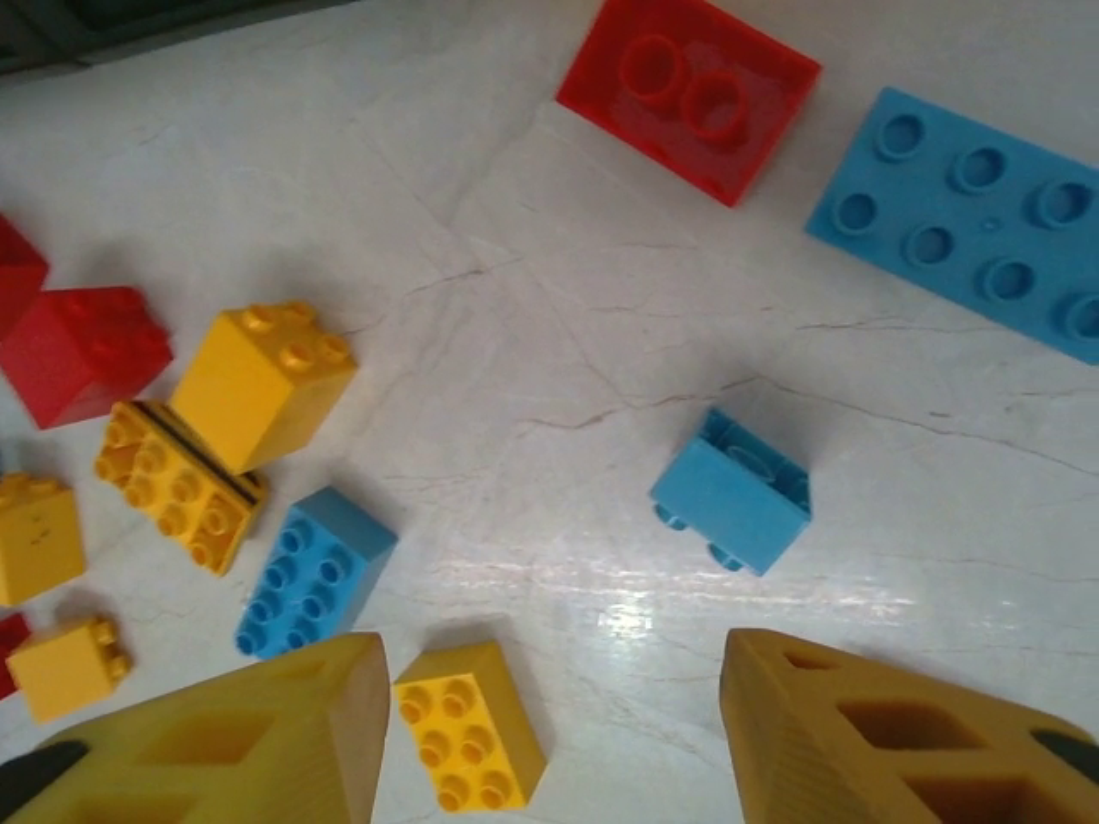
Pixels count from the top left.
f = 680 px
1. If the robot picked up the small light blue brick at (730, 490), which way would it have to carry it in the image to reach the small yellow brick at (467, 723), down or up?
Down.
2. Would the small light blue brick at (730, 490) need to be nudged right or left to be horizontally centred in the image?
Left.
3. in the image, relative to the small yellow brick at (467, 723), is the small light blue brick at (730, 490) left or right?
Right.
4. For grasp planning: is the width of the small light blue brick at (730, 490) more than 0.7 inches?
Yes.
